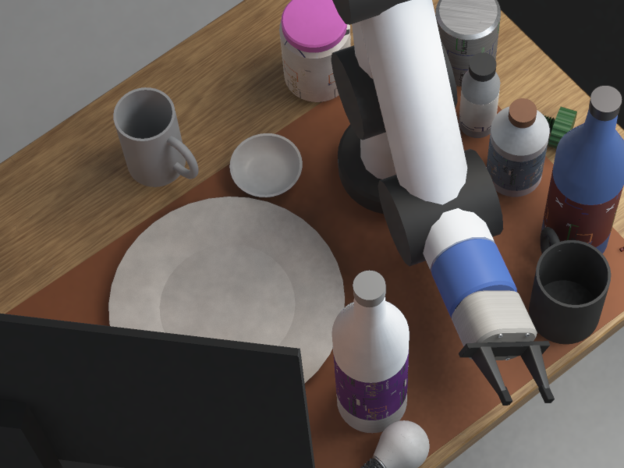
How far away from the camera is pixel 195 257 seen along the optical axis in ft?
6.129

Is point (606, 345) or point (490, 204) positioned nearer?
point (490, 204)

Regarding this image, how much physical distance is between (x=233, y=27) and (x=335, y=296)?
38.7cm

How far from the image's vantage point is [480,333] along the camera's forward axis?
164.7 centimetres

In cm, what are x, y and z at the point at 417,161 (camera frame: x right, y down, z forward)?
(10.8, -7.5, 169.0)

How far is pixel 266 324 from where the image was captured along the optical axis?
1828 millimetres

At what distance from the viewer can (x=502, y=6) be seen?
2460 millimetres

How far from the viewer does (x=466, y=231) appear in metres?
1.707

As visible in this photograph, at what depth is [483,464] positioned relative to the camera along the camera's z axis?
2.497 metres

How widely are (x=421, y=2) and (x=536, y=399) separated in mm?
1086

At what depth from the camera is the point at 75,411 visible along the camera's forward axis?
1510mm

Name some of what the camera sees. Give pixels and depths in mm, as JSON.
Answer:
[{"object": "mug", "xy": [158, 150], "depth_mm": 1845}]

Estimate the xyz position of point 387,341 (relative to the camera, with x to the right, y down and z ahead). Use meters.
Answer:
(0.072, 0.103, 1.587)

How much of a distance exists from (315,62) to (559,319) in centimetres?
40.4

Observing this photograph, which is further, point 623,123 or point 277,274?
point 623,123

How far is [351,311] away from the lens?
1.583m

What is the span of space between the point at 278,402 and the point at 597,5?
3.316 feet

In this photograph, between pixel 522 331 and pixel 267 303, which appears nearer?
pixel 522 331
